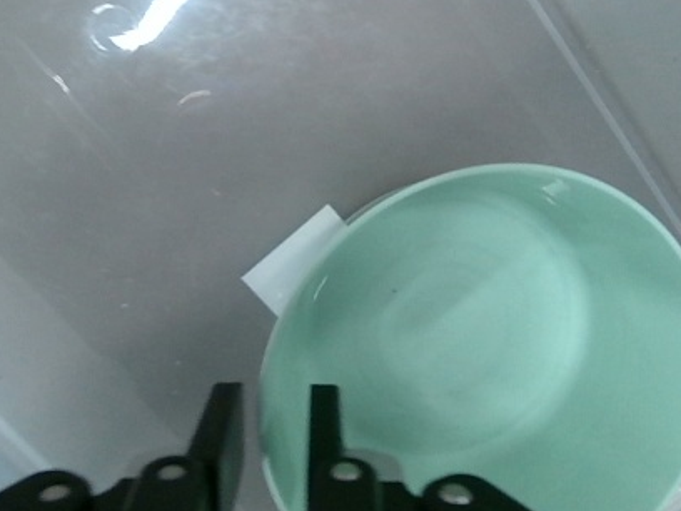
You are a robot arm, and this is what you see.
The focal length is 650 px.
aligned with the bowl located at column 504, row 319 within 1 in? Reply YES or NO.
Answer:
NO
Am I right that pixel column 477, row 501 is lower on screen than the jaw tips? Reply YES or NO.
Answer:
YES
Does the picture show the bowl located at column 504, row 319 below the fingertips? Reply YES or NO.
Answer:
NO
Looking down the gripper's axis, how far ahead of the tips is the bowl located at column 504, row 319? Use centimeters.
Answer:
4
